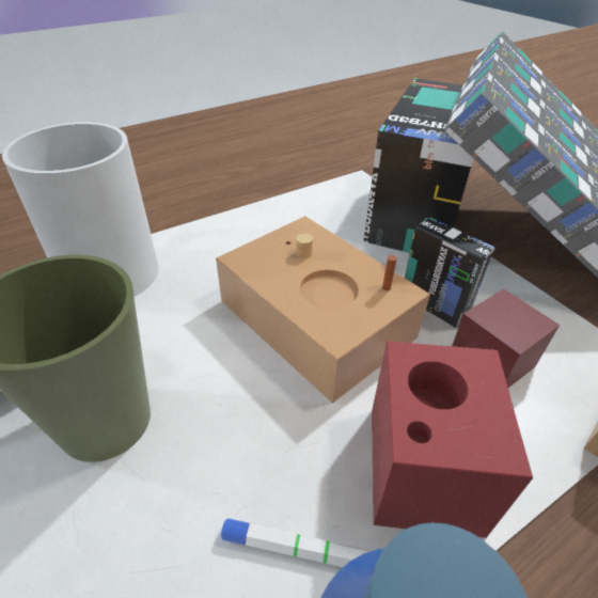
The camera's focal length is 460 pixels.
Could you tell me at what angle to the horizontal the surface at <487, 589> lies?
roughly 0 degrees
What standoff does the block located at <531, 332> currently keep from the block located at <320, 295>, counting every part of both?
roughly 1.0 inches
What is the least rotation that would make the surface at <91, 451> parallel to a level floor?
roughly 83 degrees
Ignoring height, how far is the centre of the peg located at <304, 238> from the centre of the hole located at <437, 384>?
roughly 5.8 inches
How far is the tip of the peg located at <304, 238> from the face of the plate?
roughly 0.5 inches
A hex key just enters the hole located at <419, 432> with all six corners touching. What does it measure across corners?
roughly 0.4 inches
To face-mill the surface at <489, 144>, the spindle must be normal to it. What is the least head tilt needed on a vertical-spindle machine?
roughly 90 degrees
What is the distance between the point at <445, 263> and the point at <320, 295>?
roughly 3.6 inches
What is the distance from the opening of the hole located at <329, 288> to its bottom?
roughly 0.2 inches
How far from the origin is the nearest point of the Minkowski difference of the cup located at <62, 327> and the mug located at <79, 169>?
roughly 2.7 inches
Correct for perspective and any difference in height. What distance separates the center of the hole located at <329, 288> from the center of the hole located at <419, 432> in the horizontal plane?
roughly 5.0 inches
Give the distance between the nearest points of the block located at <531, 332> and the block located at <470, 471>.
roughly 1.3 inches
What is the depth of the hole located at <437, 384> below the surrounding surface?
roughly 0.9 inches
